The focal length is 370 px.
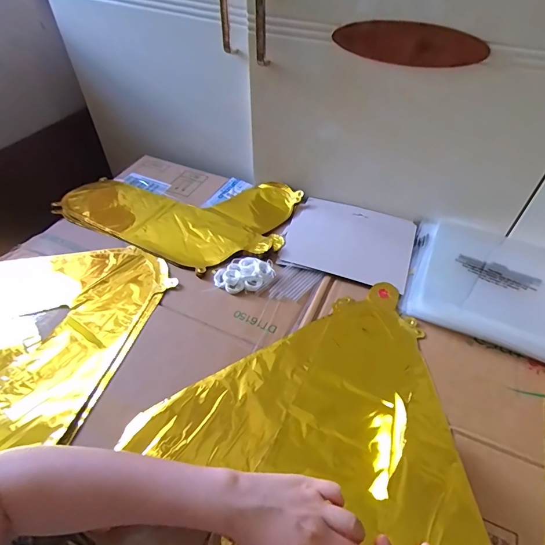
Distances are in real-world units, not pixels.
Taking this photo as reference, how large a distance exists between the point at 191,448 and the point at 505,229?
58.6cm

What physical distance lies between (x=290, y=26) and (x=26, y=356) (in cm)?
59.5

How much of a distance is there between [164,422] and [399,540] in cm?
26.7

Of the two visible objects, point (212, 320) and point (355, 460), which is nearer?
point (355, 460)

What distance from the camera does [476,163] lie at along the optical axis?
1.988 feet

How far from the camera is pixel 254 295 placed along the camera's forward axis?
54.8 cm

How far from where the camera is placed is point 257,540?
1.024ft

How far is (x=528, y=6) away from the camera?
2.660 feet

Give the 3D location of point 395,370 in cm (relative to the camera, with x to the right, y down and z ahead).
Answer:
(15.5, 12.4, 46.7)

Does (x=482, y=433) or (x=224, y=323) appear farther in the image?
(x=224, y=323)

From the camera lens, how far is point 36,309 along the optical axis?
0.521 metres

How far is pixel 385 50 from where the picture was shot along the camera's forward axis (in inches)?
19.21

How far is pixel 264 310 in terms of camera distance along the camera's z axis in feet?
1.742

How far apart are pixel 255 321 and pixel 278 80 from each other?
0.395 m

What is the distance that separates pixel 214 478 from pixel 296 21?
614 millimetres

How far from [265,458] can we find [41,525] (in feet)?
0.674

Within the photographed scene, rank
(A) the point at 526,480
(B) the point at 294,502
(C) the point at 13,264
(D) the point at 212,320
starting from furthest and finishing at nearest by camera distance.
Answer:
(C) the point at 13,264
(D) the point at 212,320
(A) the point at 526,480
(B) the point at 294,502

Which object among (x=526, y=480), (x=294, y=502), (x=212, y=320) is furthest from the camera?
(x=212, y=320)

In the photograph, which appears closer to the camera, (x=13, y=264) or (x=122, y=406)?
(x=122, y=406)

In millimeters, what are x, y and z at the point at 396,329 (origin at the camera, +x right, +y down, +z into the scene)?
(171, 78, 509)

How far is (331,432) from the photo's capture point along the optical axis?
1.372 feet

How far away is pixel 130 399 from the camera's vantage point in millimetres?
441

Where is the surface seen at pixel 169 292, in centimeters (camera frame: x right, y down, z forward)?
(-15.4, 3.0, 55.0)
